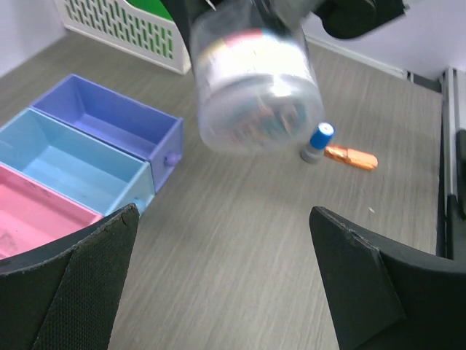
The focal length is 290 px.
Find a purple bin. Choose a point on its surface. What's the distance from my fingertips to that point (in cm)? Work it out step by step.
Where the fingertips would meet: at (227, 211), depth ≈ 14.9 cm
Purple bin: at (143, 131), depth ≈ 40.5 cm
Ahead = object depth − fingertip depth = 40.5 − 14.9 = 25.6 cm
Right of the fingertips ≈ -12.5 cm
Down from the fingertips ≈ -8.2 cm
Total distance = √(ahead² + right² + down²) = √(25.6² + (-12.5)² + (-8.2)²) = 29.6 cm
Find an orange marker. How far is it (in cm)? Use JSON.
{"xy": [365, 160], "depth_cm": 44.2}
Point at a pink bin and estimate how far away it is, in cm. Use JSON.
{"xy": [38, 216], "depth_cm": 33.6}
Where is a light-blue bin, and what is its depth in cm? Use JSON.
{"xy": [99, 176], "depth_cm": 37.5}
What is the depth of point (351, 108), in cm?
52.5
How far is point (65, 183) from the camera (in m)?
0.362
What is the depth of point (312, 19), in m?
0.666
